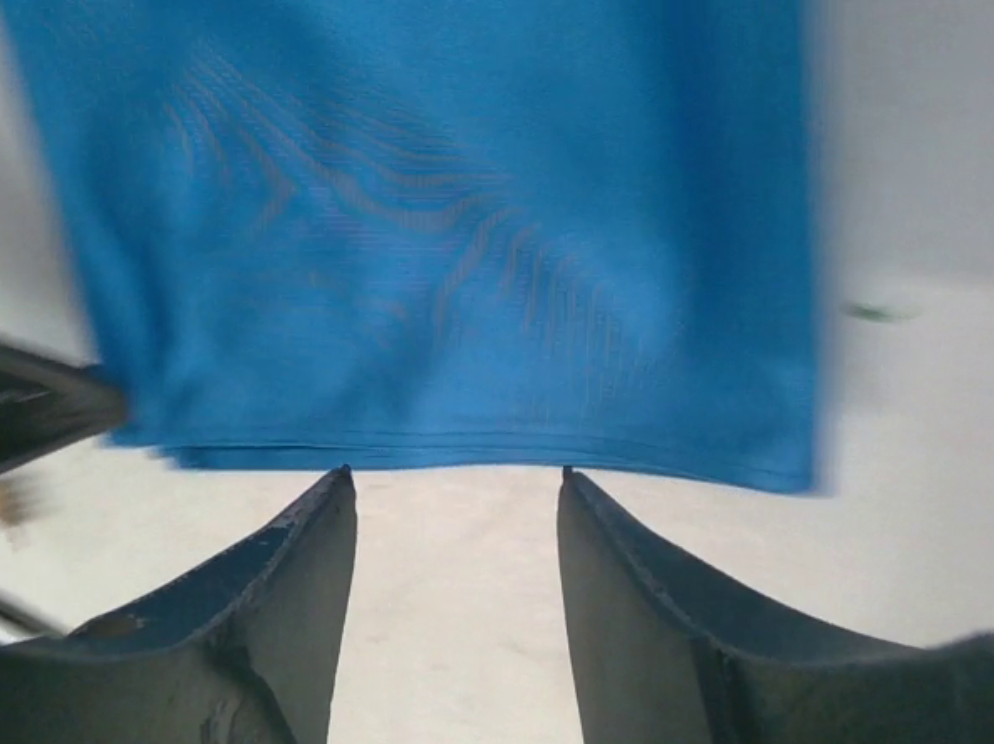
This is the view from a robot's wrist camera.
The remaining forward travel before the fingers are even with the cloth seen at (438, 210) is 9 centimeters.
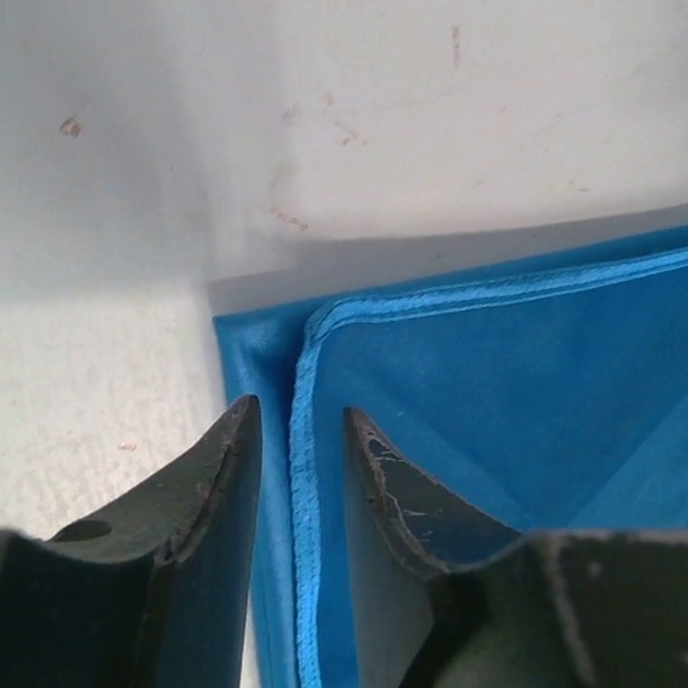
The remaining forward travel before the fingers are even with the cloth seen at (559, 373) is 5 centimeters.
